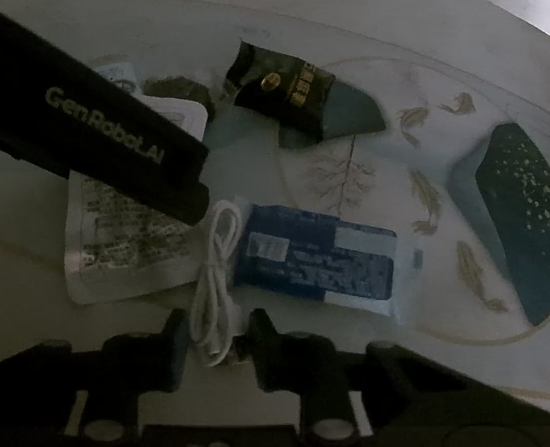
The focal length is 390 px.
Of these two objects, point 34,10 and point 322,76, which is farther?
point 34,10

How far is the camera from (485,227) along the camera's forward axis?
0.748 ft

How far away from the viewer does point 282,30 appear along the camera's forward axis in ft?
1.042

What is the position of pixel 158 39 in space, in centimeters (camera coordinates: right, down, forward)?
(-9.3, -15.5, 29.1)

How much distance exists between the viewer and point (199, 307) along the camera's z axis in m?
0.165

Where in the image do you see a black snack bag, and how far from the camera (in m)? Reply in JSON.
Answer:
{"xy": [286, 88], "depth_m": 0.226}

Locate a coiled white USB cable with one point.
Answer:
[215, 283]

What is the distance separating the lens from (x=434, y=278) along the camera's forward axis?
202mm

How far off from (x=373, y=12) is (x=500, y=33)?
0.691 feet

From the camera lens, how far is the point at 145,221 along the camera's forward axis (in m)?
0.173

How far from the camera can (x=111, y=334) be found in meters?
0.162

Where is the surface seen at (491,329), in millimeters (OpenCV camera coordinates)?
(125, 58, 190)

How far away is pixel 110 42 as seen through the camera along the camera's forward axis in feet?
0.929

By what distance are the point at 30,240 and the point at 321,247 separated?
6.02 inches

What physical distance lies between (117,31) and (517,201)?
1.162 ft

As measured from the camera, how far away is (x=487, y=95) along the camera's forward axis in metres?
0.317

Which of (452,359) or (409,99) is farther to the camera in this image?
(409,99)

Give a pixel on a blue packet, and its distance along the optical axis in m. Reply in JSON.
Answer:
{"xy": [317, 260], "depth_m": 0.180}

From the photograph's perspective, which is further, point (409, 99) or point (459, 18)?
point (459, 18)

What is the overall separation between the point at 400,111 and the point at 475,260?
12.6 cm
